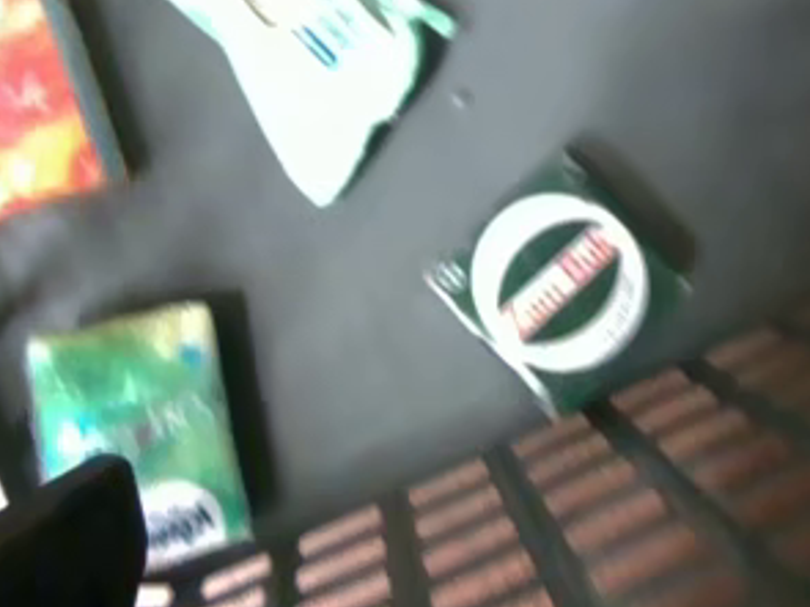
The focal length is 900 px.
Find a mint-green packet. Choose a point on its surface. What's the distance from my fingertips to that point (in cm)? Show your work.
Where the fingertips would meet: pixel (517, 509), depth ≈ 9.5 cm
Mint-green packet: pixel (124, 374), depth ≈ 25.9 cm
Ahead = object depth − fingertip depth = 25.9 − 9.5 = 16.4 cm
Right of the fingertips ≈ -11.6 cm
Down from the fingertips ≈ 1.9 cm
Distance = √(ahead² + right² + down²) = √(16.4² + (-11.6)² + 1.9²) = 20.2 cm
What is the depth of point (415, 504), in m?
0.279
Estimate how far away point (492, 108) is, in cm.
31.7
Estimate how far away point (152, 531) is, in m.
0.257
